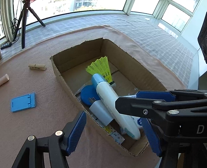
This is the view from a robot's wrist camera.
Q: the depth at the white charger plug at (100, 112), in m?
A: Approximately 0.182 metres.
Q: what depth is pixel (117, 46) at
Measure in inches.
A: That's 10.6 inches.
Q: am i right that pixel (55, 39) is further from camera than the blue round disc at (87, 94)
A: Yes.
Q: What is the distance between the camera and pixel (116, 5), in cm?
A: Maybe 68.0 centimetres.
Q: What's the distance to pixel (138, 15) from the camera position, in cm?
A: Around 86.9 centimetres.
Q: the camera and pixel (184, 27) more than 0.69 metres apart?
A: Yes.
